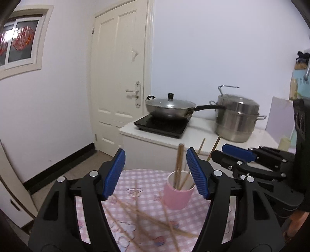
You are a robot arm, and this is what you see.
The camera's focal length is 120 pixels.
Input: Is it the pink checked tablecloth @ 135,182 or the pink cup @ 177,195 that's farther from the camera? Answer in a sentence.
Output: The pink checked tablecloth is further.
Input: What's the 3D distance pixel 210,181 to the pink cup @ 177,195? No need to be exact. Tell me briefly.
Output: Around 236mm.
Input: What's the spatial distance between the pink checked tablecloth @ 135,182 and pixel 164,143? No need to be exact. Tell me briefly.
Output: 234mm or so.
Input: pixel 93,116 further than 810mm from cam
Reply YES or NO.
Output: YES
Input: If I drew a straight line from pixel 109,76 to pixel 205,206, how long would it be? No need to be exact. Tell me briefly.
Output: Around 1363mm.
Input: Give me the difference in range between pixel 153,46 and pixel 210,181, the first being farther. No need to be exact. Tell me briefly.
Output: About 848mm further away.
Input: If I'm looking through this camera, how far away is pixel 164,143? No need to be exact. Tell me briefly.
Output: Looks like 560mm.
